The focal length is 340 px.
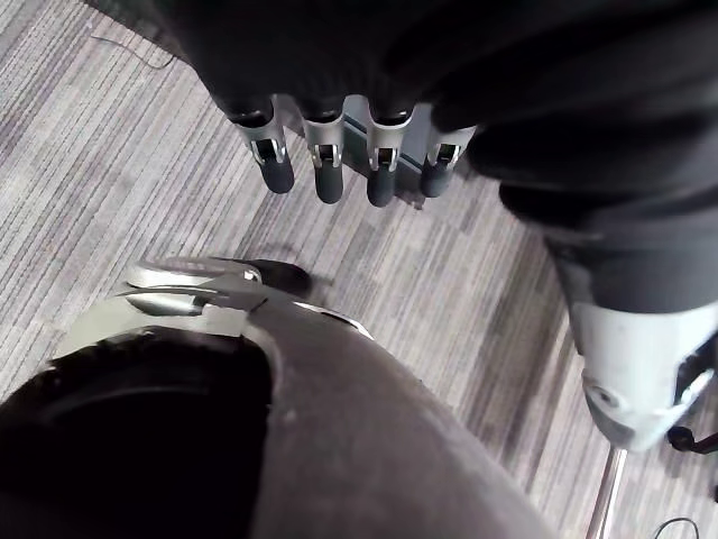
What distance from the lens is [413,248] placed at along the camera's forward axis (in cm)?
68.4

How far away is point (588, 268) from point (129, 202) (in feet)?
2.095

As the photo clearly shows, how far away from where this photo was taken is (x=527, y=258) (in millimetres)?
767

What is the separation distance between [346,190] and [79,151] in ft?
1.371

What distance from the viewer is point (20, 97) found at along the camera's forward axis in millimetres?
496

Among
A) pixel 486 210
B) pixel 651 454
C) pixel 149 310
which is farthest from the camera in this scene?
pixel 651 454

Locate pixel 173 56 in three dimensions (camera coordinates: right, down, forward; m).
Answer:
(-0.323, -0.366, 0.566)

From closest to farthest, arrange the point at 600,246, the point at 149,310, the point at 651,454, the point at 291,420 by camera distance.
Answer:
the point at 600,246 → the point at 291,420 → the point at 149,310 → the point at 651,454

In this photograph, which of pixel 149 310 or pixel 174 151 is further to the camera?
pixel 174 151

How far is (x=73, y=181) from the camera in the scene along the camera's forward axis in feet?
1.695

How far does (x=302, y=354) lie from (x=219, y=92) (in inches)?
3.33

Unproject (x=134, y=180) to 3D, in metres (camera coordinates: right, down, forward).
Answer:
(-0.371, -0.156, 0.542)

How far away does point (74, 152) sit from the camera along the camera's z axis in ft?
1.698

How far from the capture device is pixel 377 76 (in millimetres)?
73

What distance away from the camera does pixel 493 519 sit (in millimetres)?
78

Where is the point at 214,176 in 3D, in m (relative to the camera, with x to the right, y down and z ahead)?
(-0.261, -0.172, 0.579)

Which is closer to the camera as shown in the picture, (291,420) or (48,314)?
(291,420)

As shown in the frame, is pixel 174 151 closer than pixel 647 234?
No

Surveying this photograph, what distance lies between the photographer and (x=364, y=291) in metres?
0.650

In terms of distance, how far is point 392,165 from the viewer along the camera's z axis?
15.6 cm

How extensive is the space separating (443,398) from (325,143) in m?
0.643

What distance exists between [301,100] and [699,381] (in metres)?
0.142

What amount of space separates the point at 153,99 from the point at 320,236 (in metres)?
0.342
